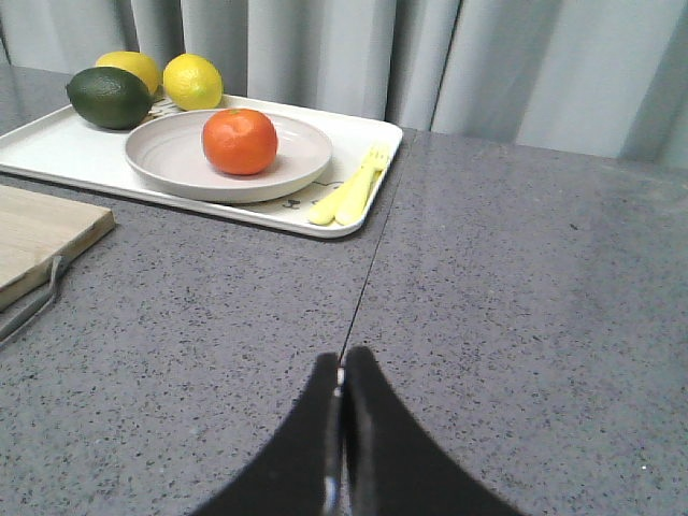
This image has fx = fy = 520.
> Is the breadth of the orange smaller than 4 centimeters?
no
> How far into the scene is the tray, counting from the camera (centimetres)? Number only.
53.4
